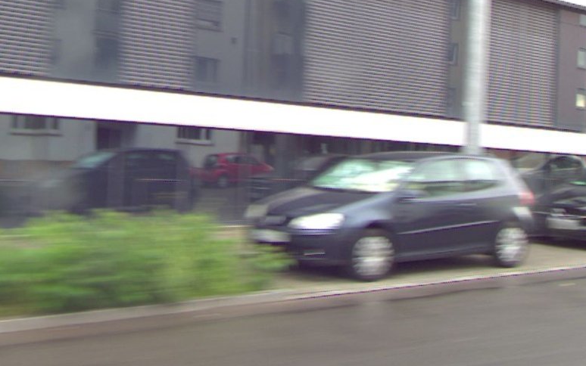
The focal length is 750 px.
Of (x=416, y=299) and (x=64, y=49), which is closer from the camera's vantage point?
(x=416, y=299)

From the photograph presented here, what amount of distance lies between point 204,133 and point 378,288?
95.9ft

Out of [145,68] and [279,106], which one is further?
[279,106]

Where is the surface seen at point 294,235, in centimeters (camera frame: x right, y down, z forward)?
(-1, 59, 900)

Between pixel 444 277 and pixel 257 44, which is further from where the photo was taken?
pixel 257 44

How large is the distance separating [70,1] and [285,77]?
182 inches

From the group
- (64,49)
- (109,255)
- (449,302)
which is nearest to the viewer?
(109,255)

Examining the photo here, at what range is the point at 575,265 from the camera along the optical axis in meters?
10.7

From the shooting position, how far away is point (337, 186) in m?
9.78

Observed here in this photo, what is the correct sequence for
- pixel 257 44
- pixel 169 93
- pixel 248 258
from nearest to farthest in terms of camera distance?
pixel 248 258
pixel 169 93
pixel 257 44

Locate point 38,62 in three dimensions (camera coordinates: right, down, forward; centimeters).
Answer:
(-402, -184, 1131)

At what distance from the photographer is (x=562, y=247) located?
1271 centimetres

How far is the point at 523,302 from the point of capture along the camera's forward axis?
8.10m

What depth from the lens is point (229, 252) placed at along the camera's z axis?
807 centimetres

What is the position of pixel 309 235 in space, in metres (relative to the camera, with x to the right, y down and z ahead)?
(0.16, 0.58, 8.77)

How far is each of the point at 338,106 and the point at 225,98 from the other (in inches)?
106

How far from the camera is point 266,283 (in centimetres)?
793

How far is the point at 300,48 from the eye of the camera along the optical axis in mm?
14709

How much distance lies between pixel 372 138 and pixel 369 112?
822mm

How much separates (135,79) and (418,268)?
221 inches

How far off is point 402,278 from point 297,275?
1230mm

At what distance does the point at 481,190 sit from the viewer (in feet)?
34.5

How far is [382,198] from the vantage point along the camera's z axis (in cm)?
932
